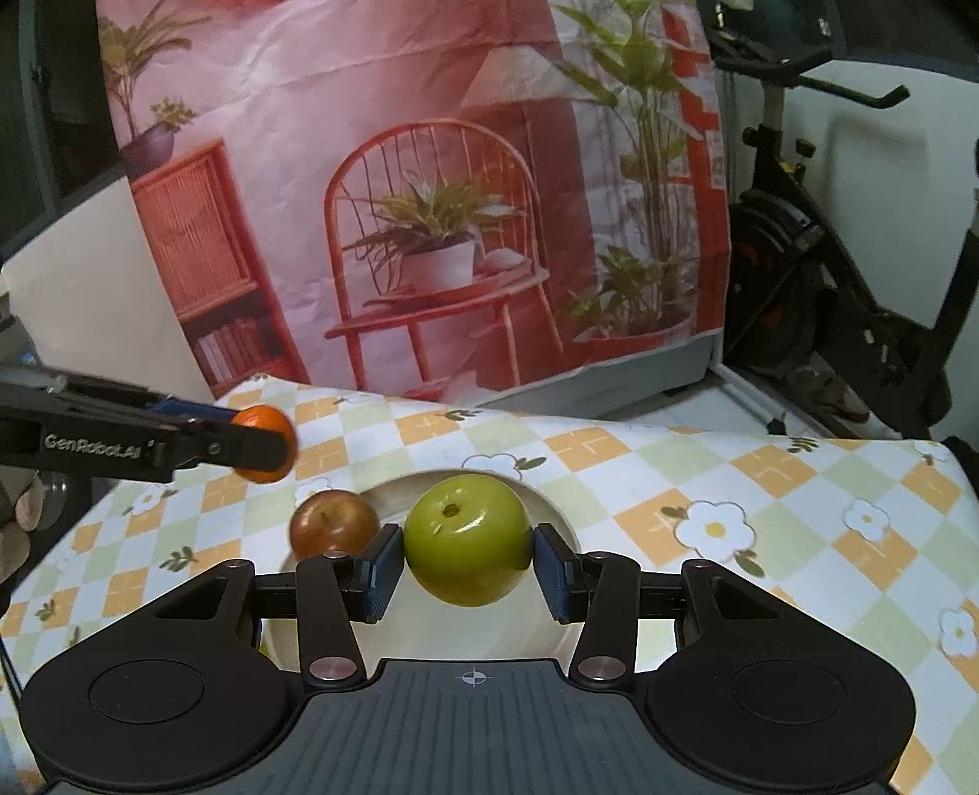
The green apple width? 3.9 centimetres
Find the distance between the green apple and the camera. 13.1 centimetres
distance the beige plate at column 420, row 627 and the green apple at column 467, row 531 15.6 centimetres
